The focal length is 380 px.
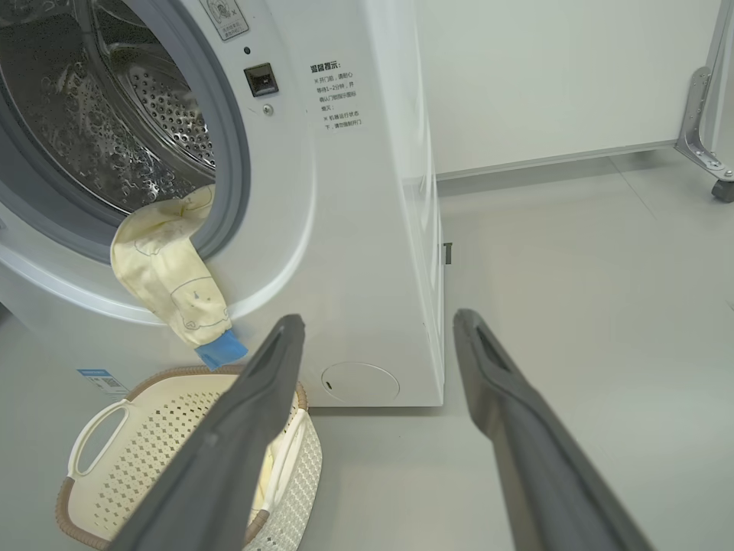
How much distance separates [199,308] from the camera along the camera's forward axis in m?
0.440

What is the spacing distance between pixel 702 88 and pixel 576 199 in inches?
13.54

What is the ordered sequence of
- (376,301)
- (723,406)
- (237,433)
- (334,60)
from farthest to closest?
(723,406), (376,301), (334,60), (237,433)

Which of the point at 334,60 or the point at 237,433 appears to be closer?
the point at 237,433

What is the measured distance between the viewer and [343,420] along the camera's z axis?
0.582 meters

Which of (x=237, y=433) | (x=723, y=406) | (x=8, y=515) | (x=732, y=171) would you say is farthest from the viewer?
(x=732, y=171)

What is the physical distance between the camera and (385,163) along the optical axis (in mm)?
306

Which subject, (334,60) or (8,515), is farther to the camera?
(8,515)

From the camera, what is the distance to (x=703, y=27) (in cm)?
70.1

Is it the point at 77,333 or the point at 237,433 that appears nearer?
the point at 237,433

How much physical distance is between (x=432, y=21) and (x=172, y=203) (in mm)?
608

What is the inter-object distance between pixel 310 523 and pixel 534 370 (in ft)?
1.258

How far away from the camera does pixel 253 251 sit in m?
0.417

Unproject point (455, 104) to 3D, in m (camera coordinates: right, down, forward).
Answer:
(0.198, -0.383, 0.834)

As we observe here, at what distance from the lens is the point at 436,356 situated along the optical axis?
479mm

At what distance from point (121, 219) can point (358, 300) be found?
0.343 m

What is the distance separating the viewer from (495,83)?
80.1cm

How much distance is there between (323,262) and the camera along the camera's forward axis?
38.5 centimetres

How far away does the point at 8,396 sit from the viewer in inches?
31.85

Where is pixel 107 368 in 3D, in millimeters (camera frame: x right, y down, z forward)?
(-406, 146, 598)

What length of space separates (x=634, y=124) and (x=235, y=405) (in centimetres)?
105.7

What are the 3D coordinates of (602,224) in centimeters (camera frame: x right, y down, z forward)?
(50.5, -10.9, 78.4)

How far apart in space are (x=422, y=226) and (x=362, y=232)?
10.8cm
